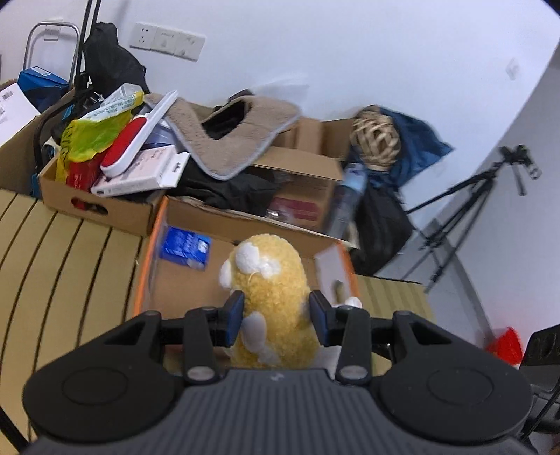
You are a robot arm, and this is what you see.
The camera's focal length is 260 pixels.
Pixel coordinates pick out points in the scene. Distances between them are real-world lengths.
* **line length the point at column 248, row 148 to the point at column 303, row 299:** 413 mm
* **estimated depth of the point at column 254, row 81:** 749 mm
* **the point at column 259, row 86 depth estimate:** 756 mm
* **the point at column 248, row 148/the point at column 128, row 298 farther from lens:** The point at column 248, row 148
